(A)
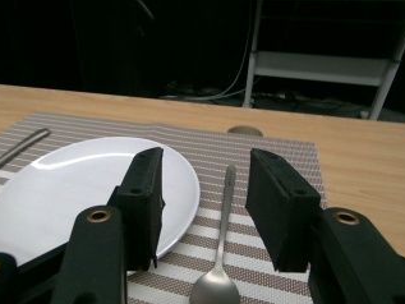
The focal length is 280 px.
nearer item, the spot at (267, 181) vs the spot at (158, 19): The spot at (267, 181).
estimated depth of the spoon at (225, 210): 10.6 inches.
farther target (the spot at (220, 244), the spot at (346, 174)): The spot at (346, 174).
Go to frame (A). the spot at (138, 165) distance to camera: 3.4 inches.
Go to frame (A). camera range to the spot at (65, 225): 9.8 inches.
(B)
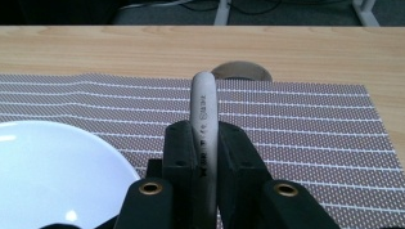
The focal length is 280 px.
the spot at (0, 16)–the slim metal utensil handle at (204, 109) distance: 53.6 inches.
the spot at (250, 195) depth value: 2.9 inches.
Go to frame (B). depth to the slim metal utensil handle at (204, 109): 3.9 inches.
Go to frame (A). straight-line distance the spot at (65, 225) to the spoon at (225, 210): 5.9 inches.
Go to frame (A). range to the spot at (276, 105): 74.8 inches.
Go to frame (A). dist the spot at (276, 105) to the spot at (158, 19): 36.9 inches.
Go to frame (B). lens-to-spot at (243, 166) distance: 3.0 inches.
